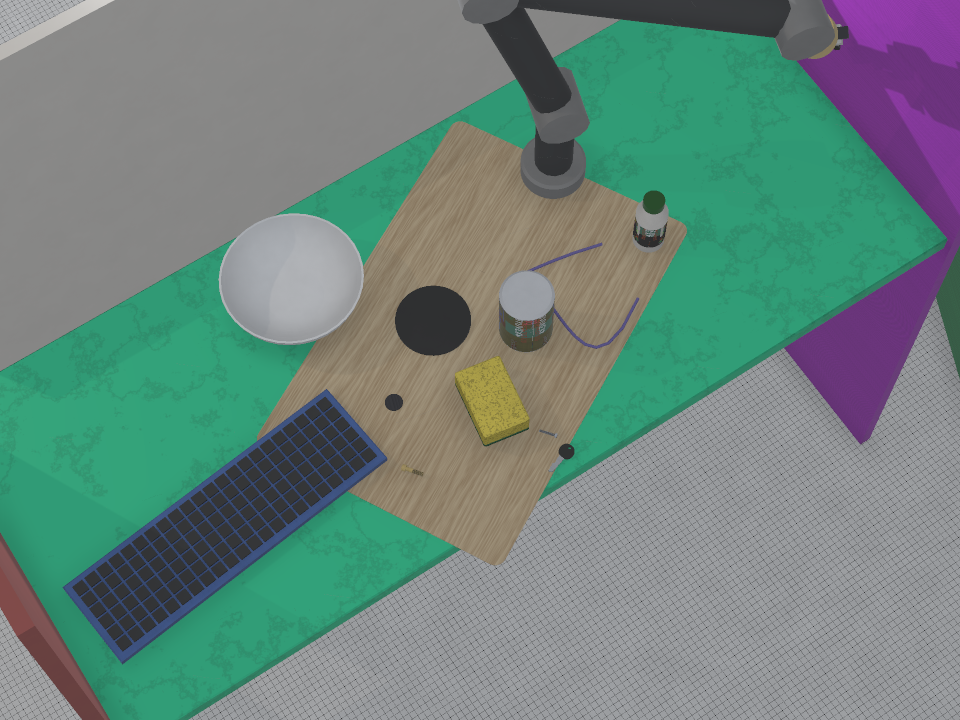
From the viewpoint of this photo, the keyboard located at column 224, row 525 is 8.5 feet away.
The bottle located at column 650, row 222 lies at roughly 8.8 feet from the camera.
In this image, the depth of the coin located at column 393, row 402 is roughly 8.8 feet.
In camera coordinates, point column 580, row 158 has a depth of 9.1 feet.
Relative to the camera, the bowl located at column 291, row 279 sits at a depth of 9.0 feet.
